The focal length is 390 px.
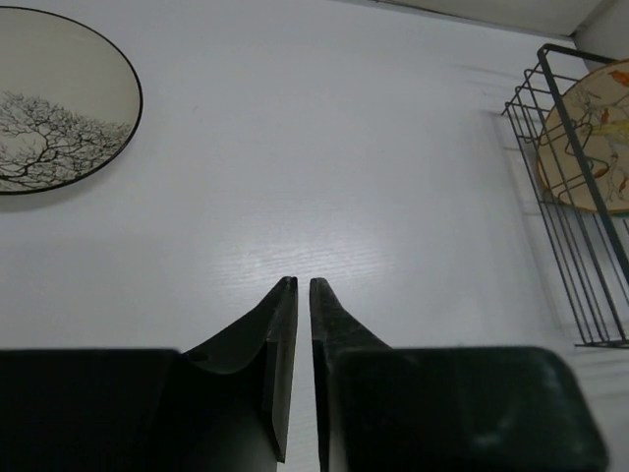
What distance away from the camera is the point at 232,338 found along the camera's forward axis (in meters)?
0.086

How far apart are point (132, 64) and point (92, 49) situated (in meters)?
0.039

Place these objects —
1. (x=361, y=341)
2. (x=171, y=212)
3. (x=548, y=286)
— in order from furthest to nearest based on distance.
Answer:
(x=548, y=286) > (x=171, y=212) > (x=361, y=341)

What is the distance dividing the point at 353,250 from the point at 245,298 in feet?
0.429

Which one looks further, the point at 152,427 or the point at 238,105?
the point at 238,105

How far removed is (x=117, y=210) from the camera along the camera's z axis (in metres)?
0.361

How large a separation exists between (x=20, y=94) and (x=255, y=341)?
1.385 ft

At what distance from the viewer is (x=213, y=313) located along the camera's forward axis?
1.163 feet

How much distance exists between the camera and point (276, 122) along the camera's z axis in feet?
1.498

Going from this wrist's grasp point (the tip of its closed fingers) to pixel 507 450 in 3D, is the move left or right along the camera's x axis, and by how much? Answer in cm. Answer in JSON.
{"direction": "right", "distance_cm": 2.0}

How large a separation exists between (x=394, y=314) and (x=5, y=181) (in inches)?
15.06

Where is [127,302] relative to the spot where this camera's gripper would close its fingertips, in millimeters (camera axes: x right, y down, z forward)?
(-160, 37, 185)

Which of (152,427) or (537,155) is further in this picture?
(537,155)

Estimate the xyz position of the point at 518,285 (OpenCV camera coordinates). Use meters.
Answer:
(0.254, 0.055, 0.483)

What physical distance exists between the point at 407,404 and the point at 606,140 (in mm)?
608

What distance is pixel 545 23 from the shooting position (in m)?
0.759

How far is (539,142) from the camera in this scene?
1.844ft

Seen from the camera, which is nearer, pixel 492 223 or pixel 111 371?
pixel 111 371

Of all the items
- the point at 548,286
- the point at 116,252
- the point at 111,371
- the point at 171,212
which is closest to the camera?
the point at 111,371

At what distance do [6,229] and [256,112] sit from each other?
0.272m

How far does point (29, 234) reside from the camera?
329 mm

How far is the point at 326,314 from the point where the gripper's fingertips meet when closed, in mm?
48

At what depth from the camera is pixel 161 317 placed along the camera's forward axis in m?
0.339

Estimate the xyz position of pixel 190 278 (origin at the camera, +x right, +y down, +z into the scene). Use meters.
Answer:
(-0.119, 0.035, 0.359)

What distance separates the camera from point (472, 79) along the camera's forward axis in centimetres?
61.0

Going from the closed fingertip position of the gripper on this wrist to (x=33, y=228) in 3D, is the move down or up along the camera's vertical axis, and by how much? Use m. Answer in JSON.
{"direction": "up", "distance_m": 0.028}

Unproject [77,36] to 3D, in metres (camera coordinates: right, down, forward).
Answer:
(-0.250, -0.213, 0.395)
